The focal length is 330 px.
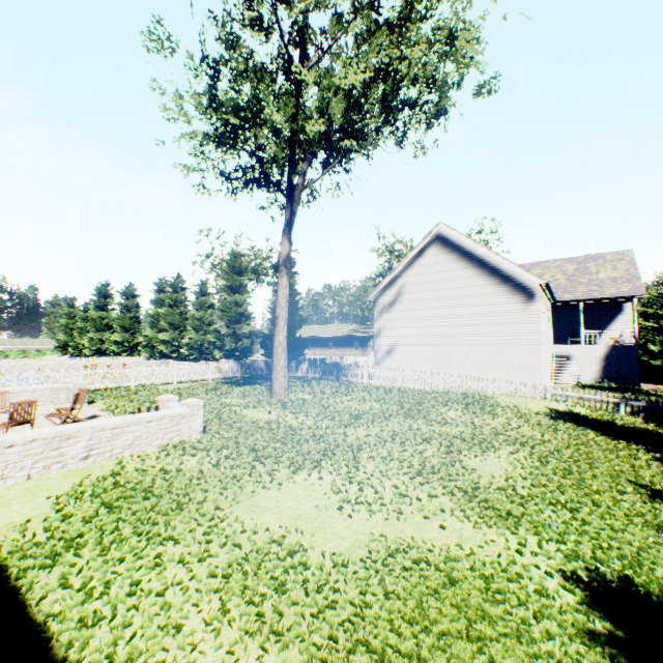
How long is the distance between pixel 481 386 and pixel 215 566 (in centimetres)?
1680

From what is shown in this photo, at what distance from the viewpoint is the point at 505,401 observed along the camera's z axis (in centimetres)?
1520

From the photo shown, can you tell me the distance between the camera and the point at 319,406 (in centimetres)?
1383

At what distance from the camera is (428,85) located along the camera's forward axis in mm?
13719

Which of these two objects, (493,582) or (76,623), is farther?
(493,582)

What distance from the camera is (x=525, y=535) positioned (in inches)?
197

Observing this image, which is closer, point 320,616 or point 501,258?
point 320,616

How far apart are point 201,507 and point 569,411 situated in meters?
15.3

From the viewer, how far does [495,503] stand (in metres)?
5.97

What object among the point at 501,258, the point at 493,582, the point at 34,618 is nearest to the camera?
the point at 34,618

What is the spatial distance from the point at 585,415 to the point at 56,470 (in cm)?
1756

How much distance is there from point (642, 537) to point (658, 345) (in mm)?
36775

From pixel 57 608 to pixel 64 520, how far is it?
187 cm

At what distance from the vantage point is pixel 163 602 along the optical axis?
342cm

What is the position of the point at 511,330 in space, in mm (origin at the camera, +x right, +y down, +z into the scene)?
(10166, -29, 18750)

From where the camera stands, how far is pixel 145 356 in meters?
47.6

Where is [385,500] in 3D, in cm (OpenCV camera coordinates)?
(97, 302, 591)

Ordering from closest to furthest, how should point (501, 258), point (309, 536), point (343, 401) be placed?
point (309, 536)
point (343, 401)
point (501, 258)

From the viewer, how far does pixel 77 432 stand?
22.9ft

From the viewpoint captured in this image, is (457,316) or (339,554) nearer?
(339,554)

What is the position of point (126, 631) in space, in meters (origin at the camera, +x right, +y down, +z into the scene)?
(-1.93, 2.83, 3.12)

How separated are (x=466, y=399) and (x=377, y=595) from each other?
43.6 feet

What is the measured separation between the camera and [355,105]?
12875 millimetres
